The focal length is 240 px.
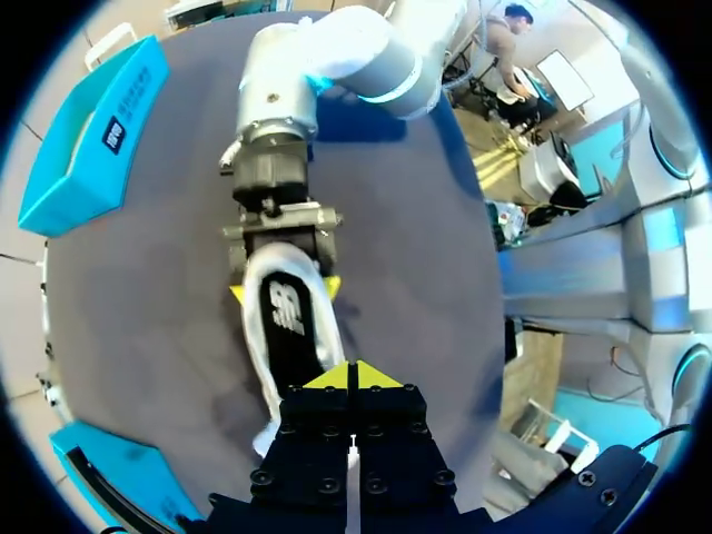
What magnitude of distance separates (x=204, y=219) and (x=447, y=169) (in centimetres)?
39.9

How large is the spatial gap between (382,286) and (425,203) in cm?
15.1

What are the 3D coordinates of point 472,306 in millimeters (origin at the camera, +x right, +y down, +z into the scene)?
(192, 56, 348)

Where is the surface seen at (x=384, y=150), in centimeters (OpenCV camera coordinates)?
(4.8, -19.5, 34.1)

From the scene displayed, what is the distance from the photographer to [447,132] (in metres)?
0.381

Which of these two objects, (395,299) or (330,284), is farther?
(395,299)

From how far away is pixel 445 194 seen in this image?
358 mm

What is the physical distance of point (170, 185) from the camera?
0.258 meters

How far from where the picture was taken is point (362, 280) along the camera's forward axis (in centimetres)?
31.1

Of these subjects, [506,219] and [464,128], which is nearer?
[506,219]

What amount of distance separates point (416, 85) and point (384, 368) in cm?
36.7

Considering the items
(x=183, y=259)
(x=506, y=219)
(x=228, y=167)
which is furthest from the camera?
(x=506, y=219)

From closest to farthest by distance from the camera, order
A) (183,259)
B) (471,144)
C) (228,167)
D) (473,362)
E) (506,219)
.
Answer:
(228,167) < (183,259) < (473,362) < (506,219) < (471,144)

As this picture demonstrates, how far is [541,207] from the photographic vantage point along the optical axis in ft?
2.915

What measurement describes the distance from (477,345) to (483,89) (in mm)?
2108

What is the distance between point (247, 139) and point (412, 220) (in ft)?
0.818

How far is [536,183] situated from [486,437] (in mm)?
1824

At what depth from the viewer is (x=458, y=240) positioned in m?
0.354

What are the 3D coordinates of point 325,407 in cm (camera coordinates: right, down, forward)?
(-1.1, 5.0, 7.6)

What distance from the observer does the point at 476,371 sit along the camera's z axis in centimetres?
34.0

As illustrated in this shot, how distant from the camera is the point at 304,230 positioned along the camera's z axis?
0.814 feet

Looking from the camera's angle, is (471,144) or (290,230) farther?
(471,144)

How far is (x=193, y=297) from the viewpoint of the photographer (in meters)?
0.256
